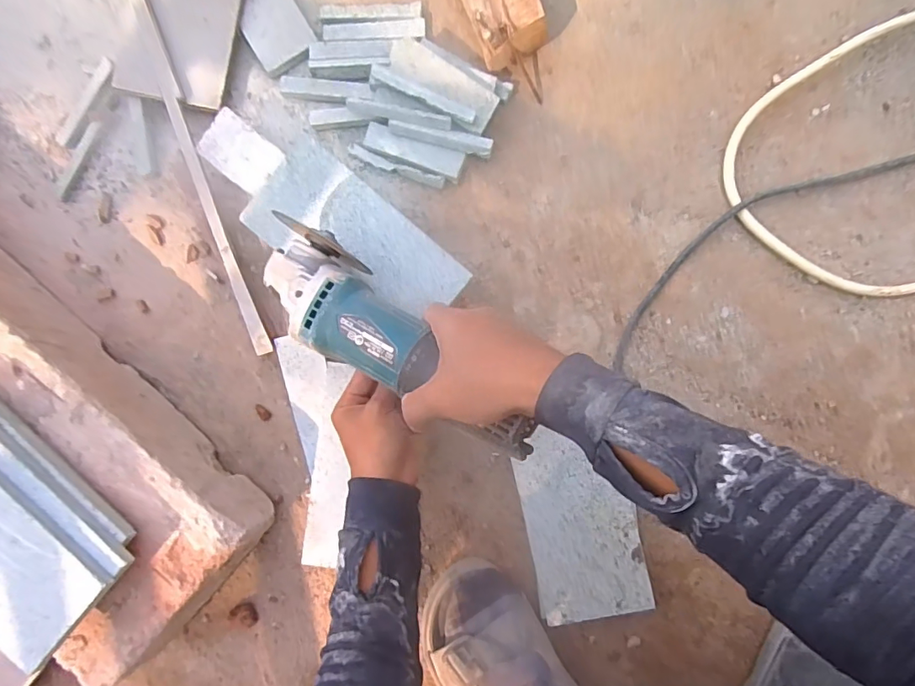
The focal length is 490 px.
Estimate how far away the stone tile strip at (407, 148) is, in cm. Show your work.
Edges: (364, 135), (462, 169)
True span ≈ 10.0 cm
Span in pixels = √((462 − 364)² + (169 − 135)²) = 104 px
Distance from the camera = focal length × true span / span in pixels = 490 × 10.0 / 104 = 47.1 cm
